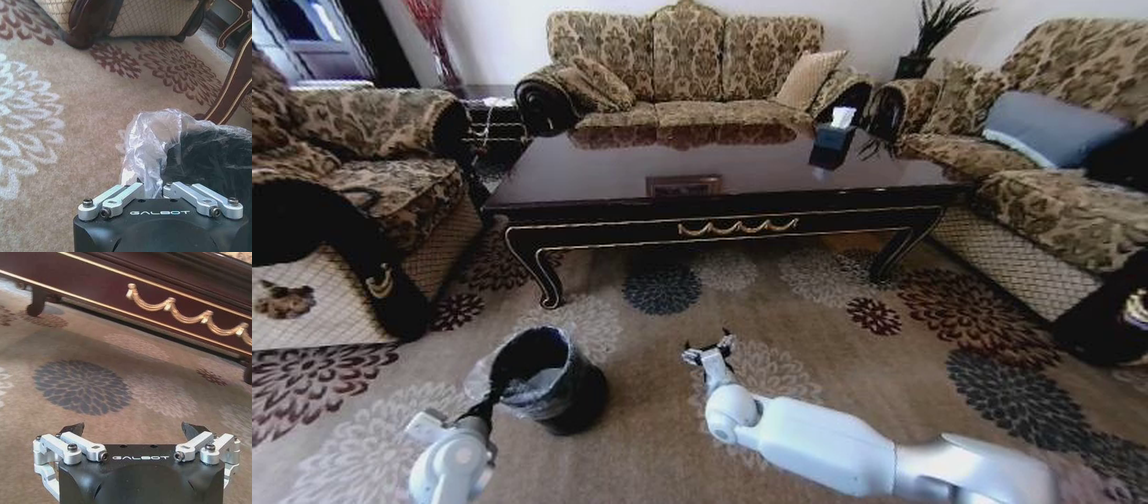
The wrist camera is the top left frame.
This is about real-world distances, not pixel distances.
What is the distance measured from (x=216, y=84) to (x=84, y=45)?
29.38 inches

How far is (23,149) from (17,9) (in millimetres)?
562

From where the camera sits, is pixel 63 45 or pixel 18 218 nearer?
pixel 18 218

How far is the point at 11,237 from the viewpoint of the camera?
335mm

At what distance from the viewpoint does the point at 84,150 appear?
19.55 inches

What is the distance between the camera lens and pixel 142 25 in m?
0.936

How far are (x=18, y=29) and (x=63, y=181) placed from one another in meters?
0.519

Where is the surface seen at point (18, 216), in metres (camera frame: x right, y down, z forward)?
(-0.172, 0.146, 0.357)

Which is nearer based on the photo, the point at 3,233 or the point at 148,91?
the point at 3,233

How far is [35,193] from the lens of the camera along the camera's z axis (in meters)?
0.391

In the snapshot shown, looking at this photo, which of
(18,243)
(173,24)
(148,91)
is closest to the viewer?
(18,243)

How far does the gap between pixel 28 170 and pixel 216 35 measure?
215.8 centimetres

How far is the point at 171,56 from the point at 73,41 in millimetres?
559

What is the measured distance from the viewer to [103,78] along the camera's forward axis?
2.366 feet

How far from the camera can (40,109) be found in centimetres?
52.3

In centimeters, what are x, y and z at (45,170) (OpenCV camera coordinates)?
(-15.4, 8.6, 42.9)

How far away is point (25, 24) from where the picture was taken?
2.361 ft

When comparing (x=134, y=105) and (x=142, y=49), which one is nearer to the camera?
(x=134, y=105)

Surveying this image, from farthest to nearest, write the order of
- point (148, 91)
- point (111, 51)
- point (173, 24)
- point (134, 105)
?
1. point (173, 24)
2. point (111, 51)
3. point (148, 91)
4. point (134, 105)

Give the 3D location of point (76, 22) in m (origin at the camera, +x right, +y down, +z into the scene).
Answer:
(-0.148, -0.314, 0.674)

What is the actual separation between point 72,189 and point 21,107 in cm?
22.4

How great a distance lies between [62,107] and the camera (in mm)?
557

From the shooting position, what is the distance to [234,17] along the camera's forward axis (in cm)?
221.8
